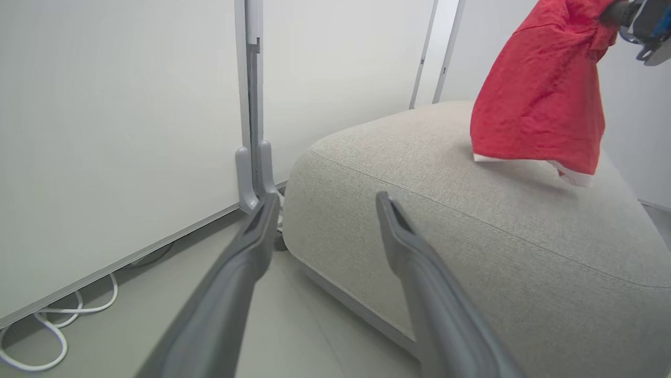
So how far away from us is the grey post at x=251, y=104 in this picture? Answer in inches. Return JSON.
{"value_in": 26.2}
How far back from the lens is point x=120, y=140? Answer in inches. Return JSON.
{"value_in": 17.7}
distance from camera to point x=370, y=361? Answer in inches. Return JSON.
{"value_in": 18.5}
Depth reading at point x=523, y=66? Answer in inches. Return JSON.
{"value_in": 13.0}
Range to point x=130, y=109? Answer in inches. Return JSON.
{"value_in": 17.6}
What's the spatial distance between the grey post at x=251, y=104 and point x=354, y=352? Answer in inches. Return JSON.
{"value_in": 24.1}
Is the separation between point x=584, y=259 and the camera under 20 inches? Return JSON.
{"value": true}
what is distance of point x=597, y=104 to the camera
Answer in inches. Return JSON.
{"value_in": 11.8}
